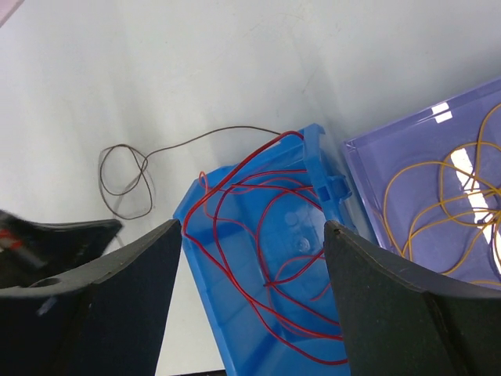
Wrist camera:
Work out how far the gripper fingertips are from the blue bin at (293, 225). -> Estimated at 218 millimetres.
